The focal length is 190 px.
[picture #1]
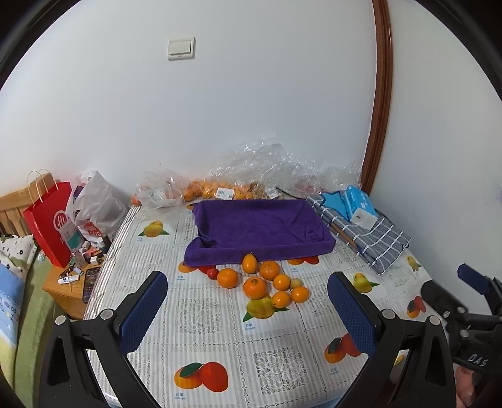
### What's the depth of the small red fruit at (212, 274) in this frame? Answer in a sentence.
The camera sees the small red fruit at (212, 274) at a depth of 37.1cm.

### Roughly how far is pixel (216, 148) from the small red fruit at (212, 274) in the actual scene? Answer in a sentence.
The distance of pixel (216, 148) from the small red fruit at (212, 274) is about 45.2cm.

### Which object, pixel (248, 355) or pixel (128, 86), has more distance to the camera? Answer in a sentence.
When pixel (248, 355) and pixel (128, 86) are compared by camera distance, the farther is pixel (128, 86).

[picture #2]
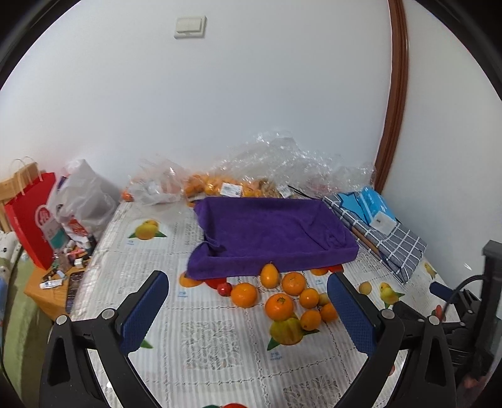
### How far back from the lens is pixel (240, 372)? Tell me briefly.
Pixel (240, 372) sits 19.1cm from the camera.

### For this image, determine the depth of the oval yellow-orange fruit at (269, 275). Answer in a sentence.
The oval yellow-orange fruit at (269, 275) appears at a camera distance of 30.7cm.

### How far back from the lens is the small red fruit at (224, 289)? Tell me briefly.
The depth of the small red fruit at (224, 289) is 28.8cm.

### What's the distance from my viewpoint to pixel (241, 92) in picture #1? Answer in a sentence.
The z-distance from the camera to pixel (241, 92) in picture #1 is 54.8cm.

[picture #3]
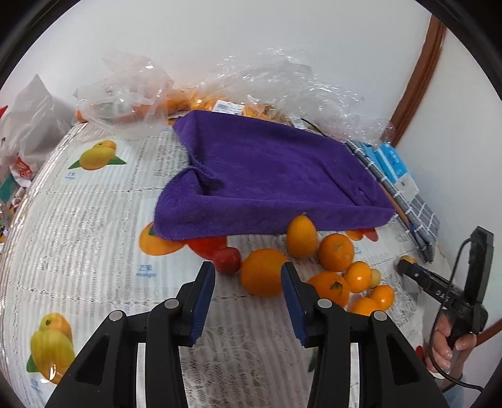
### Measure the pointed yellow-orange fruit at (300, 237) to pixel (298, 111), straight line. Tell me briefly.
The pointed yellow-orange fruit at (300, 237) and pixel (298, 111) are 35.7cm apart.

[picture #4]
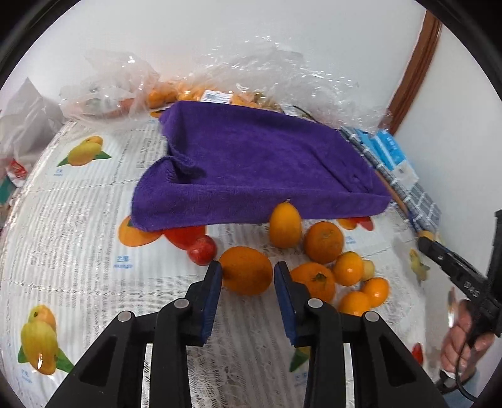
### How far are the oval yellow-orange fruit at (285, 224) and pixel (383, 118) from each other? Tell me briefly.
The oval yellow-orange fruit at (285, 224) and pixel (383, 118) are 73.1cm apart.

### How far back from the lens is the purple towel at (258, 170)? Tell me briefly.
The purple towel at (258, 170) is at a depth of 23.9cm.

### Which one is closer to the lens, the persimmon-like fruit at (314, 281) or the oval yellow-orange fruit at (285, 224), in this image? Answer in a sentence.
Comparing the persimmon-like fruit at (314, 281) and the oval yellow-orange fruit at (285, 224), the smaller distance from the camera belongs to the persimmon-like fruit.

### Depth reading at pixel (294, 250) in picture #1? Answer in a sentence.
Seen from the camera, pixel (294, 250) in picture #1 lies at a depth of 42.9cm.

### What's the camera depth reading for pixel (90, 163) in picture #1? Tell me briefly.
From the lens, pixel (90, 163) in picture #1 is about 55.7cm away.

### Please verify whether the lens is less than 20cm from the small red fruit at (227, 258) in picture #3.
yes

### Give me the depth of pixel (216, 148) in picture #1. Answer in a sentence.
The z-distance from the camera to pixel (216, 148) in picture #1 is 64.3cm.

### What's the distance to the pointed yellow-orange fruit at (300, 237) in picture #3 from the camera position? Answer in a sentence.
The pointed yellow-orange fruit at (300, 237) in picture #3 lies at roughly 17.6cm from the camera.

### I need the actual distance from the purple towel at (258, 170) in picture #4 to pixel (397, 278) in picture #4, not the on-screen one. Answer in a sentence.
The actual distance between the purple towel at (258, 170) in picture #4 and pixel (397, 278) in picture #4 is close to 24.5cm.

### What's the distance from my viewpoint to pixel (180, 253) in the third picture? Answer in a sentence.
Relative to the camera, pixel (180, 253) in the third picture sits at a depth of 15.7cm.

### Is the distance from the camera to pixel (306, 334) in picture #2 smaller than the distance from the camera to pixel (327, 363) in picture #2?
no

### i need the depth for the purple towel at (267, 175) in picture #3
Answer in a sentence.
As far as I can tell, the purple towel at (267, 175) in picture #3 is 25.7cm from the camera.

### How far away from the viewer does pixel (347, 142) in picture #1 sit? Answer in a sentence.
The z-distance from the camera to pixel (347, 142) in picture #1 is 70.0cm.

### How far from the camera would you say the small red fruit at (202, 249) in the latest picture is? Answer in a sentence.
The small red fruit at (202, 249) in the latest picture appears at a camera distance of 14.3cm.

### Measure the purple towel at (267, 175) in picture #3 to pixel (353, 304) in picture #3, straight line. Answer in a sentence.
The purple towel at (267, 175) in picture #3 and pixel (353, 304) in picture #3 are 19.4cm apart.

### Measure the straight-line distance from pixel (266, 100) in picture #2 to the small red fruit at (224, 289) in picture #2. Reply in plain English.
Straight-line distance, pixel (266, 100) in picture #2 to the small red fruit at (224, 289) in picture #2: 53.2cm.

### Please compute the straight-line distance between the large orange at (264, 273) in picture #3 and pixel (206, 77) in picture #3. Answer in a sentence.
The distance from the large orange at (264, 273) in picture #3 to pixel (206, 77) in picture #3 is 42.0cm.

